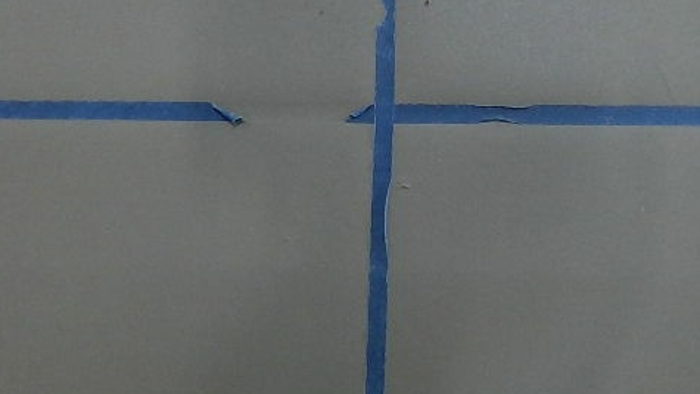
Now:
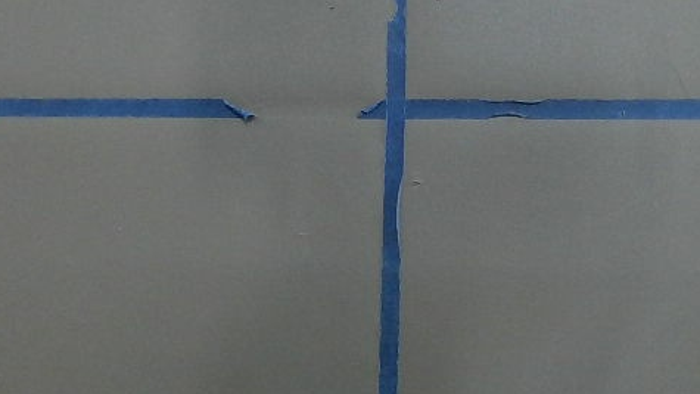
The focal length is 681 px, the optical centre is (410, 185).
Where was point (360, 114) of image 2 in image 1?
[348, 118]
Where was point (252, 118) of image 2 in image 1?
[240, 122]
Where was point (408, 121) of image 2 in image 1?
[397, 126]
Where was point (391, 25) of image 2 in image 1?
[380, 30]
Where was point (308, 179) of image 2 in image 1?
[296, 183]
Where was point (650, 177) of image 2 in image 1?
[637, 183]
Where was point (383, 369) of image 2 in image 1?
[370, 374]
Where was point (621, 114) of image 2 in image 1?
[608, 120]
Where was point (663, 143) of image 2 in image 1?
[651, 149]
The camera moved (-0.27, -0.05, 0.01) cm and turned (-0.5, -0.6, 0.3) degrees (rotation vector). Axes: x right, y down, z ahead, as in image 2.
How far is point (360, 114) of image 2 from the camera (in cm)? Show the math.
In image 1: (348, 118)
Lens distortion: small
With the camera's turn undone = (348, 118) rotated by (0.5, 0.6, -0.3) degrees = (355, 112)
Disparity in x = 355 - 360 = -5 px, too small to triangulate
Depth ≈ 34.8 cm
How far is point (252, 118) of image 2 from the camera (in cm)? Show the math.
In image 1: (240, 122)
Lens distortion: small
With the camera's turn undone = (240, 122) rotated by (0.5, 0.6, -0.3) degrees = (247, 117)
Disparity in x = 247 - 252 = -5 px, too small to triangulate
Depth ≈ 35.1 cm
